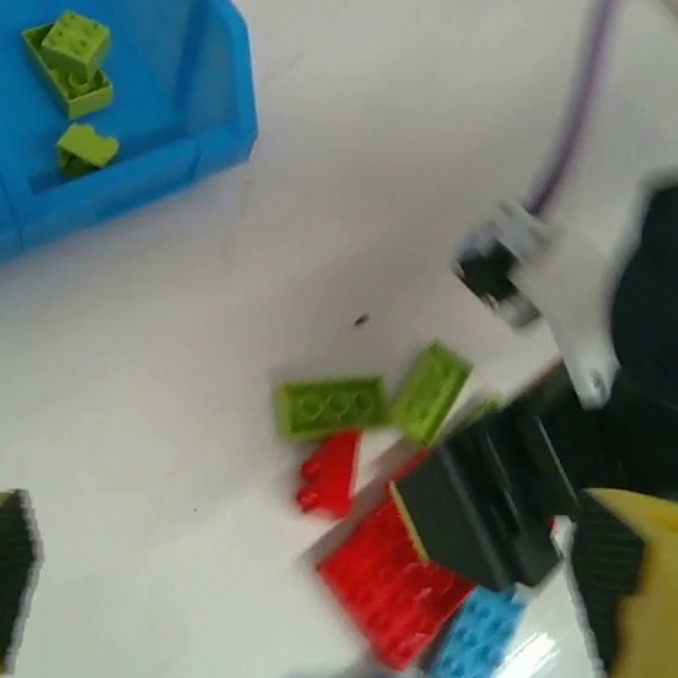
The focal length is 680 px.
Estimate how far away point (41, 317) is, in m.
0.39
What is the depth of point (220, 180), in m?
0.46
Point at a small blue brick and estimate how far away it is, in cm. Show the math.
Location: (481, 630)
Endpoints: (450, 625), (506, 651)
Size in the image = √((506 - 450)² + (651 - 625)²) = 62 px
Real size ≈ 3.2 cm
Distance from the camera = focal length · real size / size in the image = 680 · 3.2 / 62 = 35.1 cm
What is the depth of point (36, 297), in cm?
39.1
